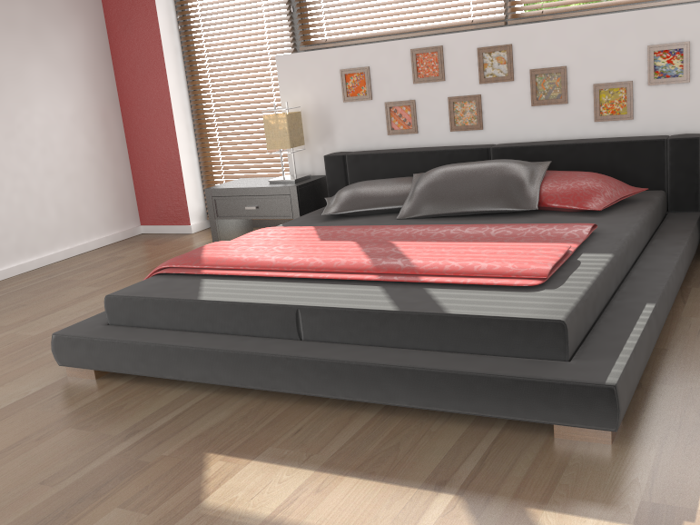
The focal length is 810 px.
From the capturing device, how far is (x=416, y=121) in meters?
4.86

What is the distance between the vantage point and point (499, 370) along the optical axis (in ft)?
7.70

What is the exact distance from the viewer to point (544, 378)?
2259 millimetres

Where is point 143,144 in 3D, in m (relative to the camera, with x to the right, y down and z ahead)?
(-1.55, -0.88, 6.05)

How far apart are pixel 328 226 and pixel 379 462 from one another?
1820mm

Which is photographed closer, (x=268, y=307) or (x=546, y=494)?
(x=546, y=494)

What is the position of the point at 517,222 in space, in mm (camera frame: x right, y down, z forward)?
(772, -181, 3711)

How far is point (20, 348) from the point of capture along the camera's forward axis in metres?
3.68

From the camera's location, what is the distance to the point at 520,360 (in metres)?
2.41

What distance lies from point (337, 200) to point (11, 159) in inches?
91.5

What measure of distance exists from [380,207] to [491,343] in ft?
6.14

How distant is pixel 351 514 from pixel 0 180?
4.02 meters

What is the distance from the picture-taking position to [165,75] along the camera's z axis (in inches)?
228

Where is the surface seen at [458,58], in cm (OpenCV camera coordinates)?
(62, -117, 465)

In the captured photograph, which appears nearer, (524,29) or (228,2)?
(524,29)

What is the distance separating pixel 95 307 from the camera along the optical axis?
425 centimetres

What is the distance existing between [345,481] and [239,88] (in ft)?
13.3

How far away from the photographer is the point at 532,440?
230 cm

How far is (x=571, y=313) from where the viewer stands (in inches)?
95.1

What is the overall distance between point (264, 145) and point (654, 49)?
2.71 metres

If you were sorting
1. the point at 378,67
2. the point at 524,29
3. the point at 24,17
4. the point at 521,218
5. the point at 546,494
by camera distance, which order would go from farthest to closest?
1. the point at 24,17
2. the point at 378,67
3. the point at 524,29
4. the point at 521,218
5. the point at 546,494

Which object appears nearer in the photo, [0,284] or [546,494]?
[546,494]

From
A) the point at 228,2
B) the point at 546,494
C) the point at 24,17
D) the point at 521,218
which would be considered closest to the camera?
the point at 546,494
